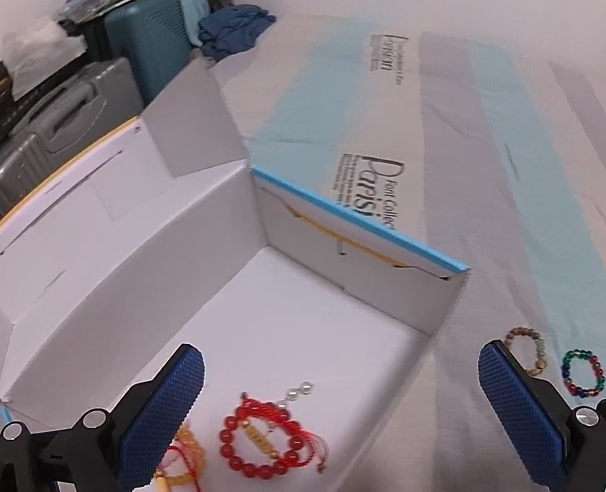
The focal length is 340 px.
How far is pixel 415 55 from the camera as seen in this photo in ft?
2.56

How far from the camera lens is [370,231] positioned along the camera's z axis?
273 mm

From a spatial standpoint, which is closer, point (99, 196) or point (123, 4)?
point (99, 196)

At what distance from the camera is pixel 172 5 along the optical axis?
714 millimetres

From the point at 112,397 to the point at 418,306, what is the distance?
327 mm

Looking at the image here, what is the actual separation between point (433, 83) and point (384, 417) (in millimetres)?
739

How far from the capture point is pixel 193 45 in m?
0.86

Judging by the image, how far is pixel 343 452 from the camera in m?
0.26

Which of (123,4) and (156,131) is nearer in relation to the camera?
(156,131)

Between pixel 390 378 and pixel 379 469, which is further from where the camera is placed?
pixel 390 378

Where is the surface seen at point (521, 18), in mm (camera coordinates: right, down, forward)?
(678, -753, 755)

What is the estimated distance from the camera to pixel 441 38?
84.1cm

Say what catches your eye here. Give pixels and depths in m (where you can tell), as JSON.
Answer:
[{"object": "white cardboard box", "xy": [132, 279], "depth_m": 0.275}, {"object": "red bead bracelet", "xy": [262, 438]}, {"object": "grey suitcase", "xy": [43, 140]}, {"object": "teal suitcase", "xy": [159, 40], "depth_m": 0.716}]

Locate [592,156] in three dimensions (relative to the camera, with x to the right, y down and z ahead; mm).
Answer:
(637, -208, 539)

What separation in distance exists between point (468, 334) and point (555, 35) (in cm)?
112.6

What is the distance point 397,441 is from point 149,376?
0.25 meters

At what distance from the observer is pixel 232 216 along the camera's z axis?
34.7 cm

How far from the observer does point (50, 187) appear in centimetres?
37.4
